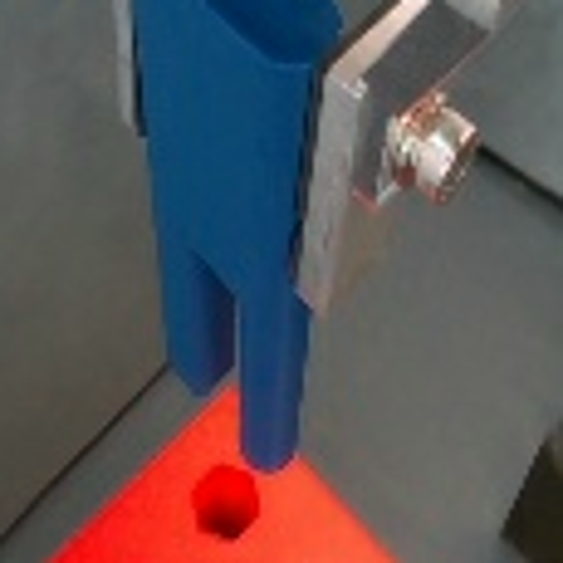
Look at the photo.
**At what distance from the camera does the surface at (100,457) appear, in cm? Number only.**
47

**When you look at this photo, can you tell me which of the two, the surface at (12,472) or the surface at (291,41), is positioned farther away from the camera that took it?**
surface at (12,472)

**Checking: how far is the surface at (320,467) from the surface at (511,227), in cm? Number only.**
23

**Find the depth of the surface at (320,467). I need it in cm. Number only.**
48

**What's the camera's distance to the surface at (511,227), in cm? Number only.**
61

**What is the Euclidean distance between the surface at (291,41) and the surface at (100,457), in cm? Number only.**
38

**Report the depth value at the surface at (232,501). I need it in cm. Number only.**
42

